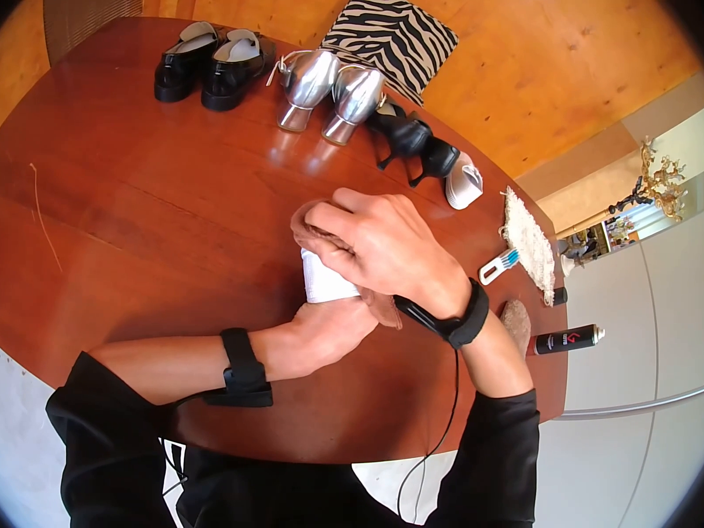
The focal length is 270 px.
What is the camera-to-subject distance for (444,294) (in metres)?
0.200

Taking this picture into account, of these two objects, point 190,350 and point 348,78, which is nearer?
point 190,350

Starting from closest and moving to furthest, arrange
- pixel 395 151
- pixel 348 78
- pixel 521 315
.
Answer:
pixel 348 78, pixel 395 151, pixel 521 315

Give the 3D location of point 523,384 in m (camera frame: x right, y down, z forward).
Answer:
(0.186, 0.128, 0.227)

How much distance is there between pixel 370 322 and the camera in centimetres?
25.1

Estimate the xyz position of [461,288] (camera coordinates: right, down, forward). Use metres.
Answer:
(0.089, 0.020, 0.206)

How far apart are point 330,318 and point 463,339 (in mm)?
116

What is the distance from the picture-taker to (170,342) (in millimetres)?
179

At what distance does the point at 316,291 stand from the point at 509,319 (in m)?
0.434

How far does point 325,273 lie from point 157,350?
0.541ft

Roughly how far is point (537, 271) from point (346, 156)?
605 millimetres

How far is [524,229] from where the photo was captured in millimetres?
651

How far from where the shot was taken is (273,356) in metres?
0.207

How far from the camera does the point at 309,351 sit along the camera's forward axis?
22.0cm

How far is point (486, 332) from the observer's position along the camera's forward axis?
0.215m

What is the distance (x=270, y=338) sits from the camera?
0.701 ft

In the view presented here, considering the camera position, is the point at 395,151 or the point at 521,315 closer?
the point at 395,151

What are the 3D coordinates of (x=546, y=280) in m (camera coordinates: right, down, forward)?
(0.584, 0.046, 0.652)

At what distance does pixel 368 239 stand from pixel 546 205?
1.689 meters

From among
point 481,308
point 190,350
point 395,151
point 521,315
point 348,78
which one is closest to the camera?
point 190,350

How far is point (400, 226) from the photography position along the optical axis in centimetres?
19.2

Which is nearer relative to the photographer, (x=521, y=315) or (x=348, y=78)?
(x=348, y=78)

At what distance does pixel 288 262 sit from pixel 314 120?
0.261 metres
